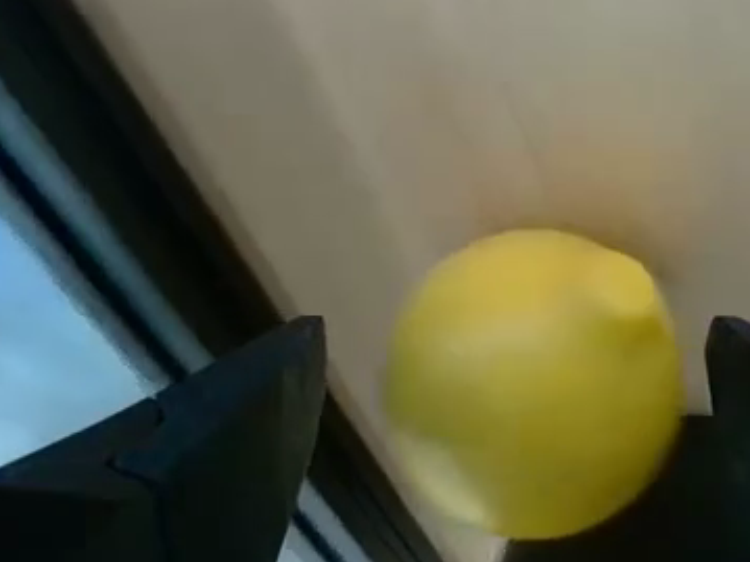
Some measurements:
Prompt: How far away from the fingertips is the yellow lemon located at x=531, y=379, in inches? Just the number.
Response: 0.6

